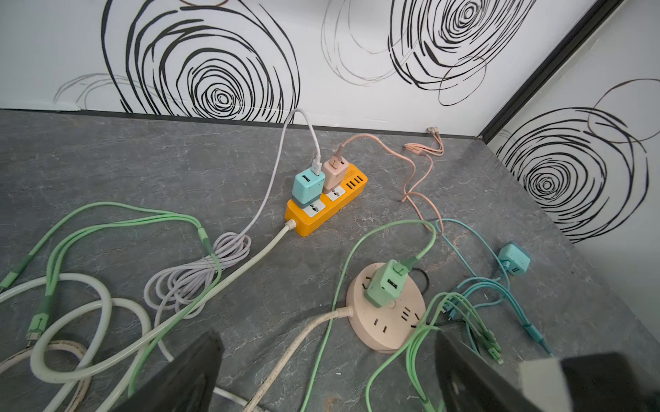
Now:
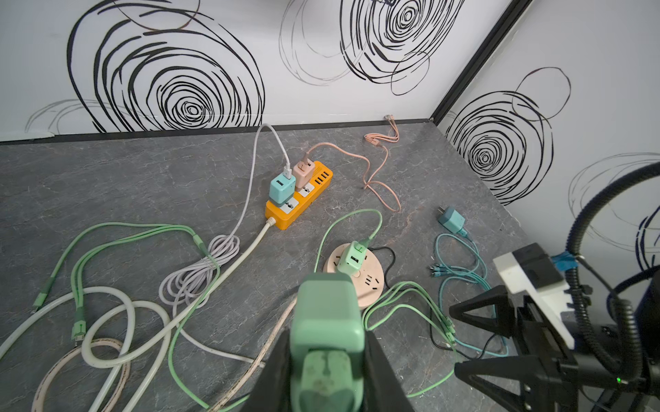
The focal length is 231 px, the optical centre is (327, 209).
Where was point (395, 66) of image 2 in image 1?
[446, 71]
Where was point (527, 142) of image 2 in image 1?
[608, 168]
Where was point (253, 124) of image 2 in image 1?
[284, 121]
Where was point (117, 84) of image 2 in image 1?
[148, 62]
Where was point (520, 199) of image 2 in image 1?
[596, 238]
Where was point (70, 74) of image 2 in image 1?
[103, 46]
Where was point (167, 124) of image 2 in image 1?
[195, 111]
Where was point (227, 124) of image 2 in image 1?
[257, 117]
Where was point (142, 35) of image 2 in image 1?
[179, 10]
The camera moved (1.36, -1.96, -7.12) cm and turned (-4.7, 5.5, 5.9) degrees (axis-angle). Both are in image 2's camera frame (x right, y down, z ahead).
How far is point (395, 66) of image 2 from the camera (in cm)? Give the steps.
In image 1: (446, 71)
Lens distortion: small, but non-square pixels can throw off triangulation
Depth ≈ 60.6 cm
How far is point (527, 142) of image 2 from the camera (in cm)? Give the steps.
In image 1: (608, 168)
Lens distortion: small
Corrected for the turn = (608, 168) rotated by (4.7, -5.5, -5.9) degrees = (558, 128)
Shift in x = 558 − 527 = 31 px
Pixels from centre = 558 − 327 = 231 px
Depth = (focal length × move right − pixels from centre × move ahead) / shift = (231 × 1.36 − 231 × (-7.12)) / 31 = (314.16 − (-1644.72)) / 31 = 1958.88 / 31 = 63.2 cm
